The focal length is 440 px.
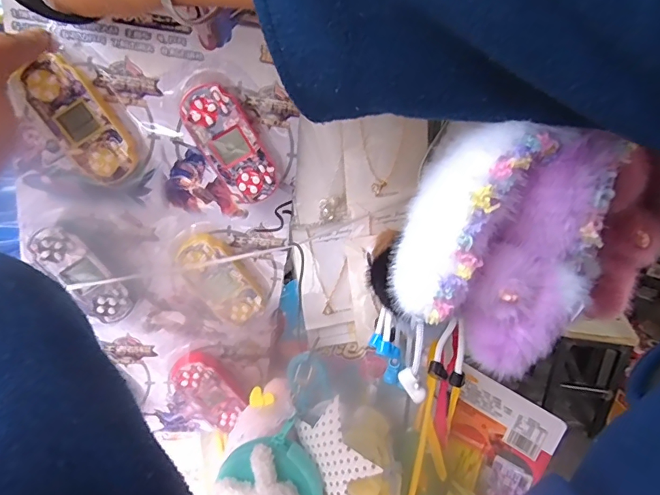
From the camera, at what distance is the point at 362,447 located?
1.227 feet

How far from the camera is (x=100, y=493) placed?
0.133 m

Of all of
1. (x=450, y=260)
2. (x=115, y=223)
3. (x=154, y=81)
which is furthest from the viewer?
(x=115, y=223)

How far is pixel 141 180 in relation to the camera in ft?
1.080

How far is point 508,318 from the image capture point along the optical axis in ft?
0.825

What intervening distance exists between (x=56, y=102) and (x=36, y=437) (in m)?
0.232

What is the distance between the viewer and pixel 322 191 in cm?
35.8

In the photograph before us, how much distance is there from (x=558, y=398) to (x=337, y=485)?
4.922 feet

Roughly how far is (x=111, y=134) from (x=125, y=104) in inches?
1.10

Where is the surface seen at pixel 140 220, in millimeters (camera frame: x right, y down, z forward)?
(-149, -21, 342)

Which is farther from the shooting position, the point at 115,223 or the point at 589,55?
the point at 115,223

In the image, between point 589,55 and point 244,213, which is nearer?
point 589,55

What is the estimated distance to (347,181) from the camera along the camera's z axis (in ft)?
1.181

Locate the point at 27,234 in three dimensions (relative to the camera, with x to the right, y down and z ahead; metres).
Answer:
(-0.227, -0.010, 0.326)

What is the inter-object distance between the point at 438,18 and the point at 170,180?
22.9 centimetres

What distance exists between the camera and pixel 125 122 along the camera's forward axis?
1.027 ft

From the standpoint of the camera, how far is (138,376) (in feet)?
1.280

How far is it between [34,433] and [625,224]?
0.338 meters

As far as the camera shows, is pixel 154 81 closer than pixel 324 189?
Yes

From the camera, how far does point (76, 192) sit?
0.327 metres

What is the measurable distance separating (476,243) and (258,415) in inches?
9.32

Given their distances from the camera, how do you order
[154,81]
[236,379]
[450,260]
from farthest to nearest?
1. [236,379]
2. [154,81]
3. [450,260]

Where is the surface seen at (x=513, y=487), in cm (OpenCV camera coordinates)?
(21.0, 27.5, 51.1)
